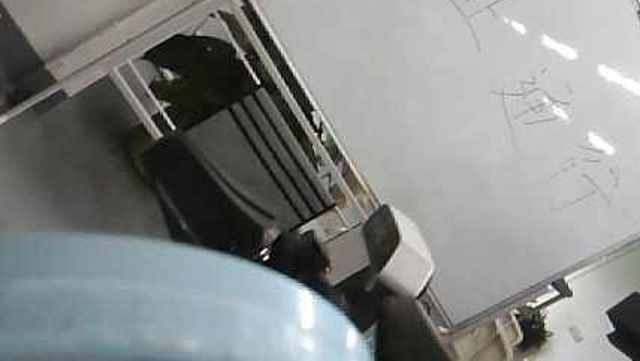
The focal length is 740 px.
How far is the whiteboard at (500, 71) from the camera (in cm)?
199.5
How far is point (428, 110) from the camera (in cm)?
200.6
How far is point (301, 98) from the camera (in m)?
2.054
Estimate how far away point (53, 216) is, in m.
2.079
